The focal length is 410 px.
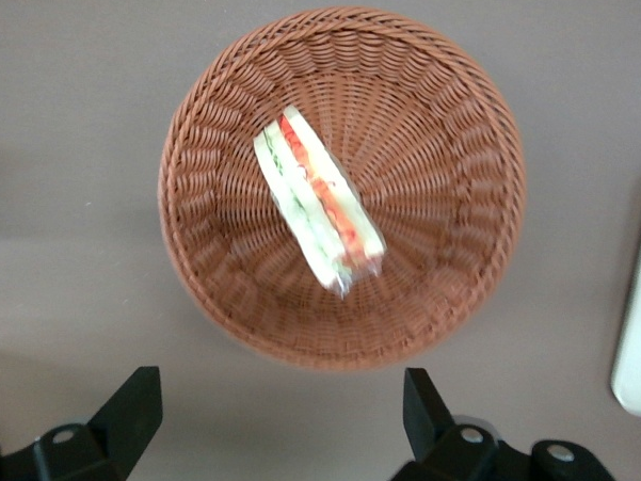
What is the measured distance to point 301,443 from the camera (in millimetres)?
447

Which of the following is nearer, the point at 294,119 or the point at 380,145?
the point at 294,119

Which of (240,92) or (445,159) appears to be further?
(445,159)

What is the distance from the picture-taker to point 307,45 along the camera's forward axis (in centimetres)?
31.2

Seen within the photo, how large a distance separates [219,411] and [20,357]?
20.8 cm

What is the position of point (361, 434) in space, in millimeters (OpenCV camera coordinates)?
(44, 210, 447)

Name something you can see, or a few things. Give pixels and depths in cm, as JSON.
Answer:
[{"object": "sandwich", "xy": [320, 204], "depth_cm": 29.3}, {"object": "basket", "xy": [452, 247], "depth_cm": 37.6}]

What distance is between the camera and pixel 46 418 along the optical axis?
433mm

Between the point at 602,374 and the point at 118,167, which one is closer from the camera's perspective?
the point at 118,167

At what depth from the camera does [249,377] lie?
16.80 inches

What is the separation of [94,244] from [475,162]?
0.35 meters

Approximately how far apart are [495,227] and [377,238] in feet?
0.42

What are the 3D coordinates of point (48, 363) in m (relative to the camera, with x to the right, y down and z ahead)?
(-0.278, 0.125, 0.417)

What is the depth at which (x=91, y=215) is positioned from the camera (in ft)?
1.25

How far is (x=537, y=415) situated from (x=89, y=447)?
47.2 cm

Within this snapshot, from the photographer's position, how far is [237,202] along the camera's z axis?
1.222ft

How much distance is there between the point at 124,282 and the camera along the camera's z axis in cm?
39.9

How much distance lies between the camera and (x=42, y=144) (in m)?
0.37
